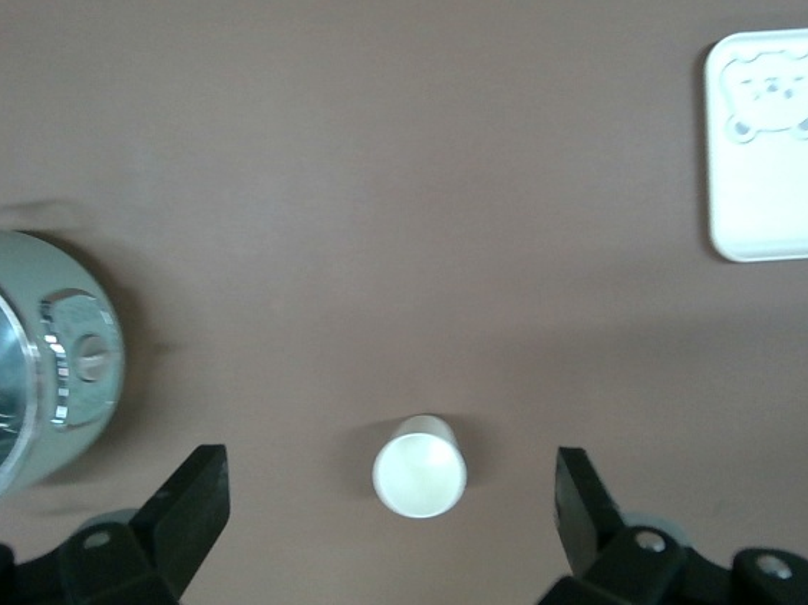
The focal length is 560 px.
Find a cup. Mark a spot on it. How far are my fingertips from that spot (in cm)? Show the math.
Where the fingertips would meet: pixel (391, 477), depth ≈ 16.4 cm
Cup: pixel (419, 469), depth ≈ 48.0 cm
Forward = object depth - fingertip depth = 48.0 - 16.4 = 31.6 cm
Right of the fingertips ≈ 0.5 cm
Down from the fingertips ≈ 11.3 cm
Straight-line distance = √(forward² + right² + down²) = √(31.6² + 0.5² + 11.3²) = 33.6 cm
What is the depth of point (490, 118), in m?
0.549
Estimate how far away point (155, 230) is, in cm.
55.9
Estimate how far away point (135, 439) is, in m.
0.571
